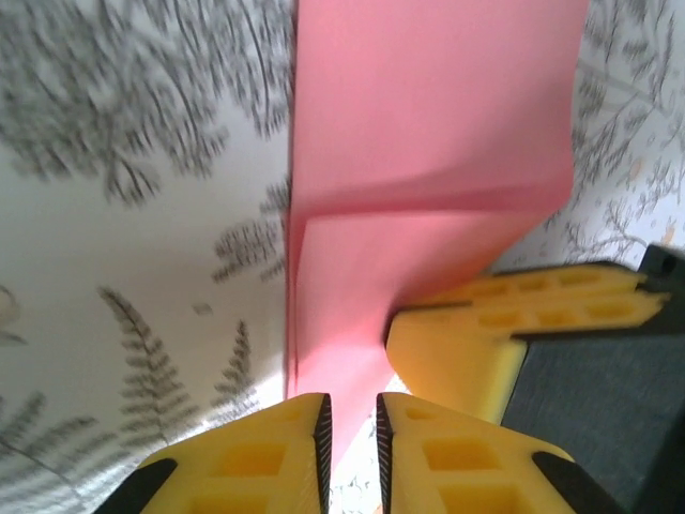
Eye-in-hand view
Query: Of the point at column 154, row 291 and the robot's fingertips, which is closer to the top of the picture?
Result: The point at column 154, row 291.
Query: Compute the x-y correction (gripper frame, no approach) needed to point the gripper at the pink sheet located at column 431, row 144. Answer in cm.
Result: Right by 1.9 cm, up by 5.2 cm.
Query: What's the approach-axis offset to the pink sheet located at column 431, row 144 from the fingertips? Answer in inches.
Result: 1.4 in.
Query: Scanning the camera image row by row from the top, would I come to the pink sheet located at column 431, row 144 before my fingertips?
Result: Yes.
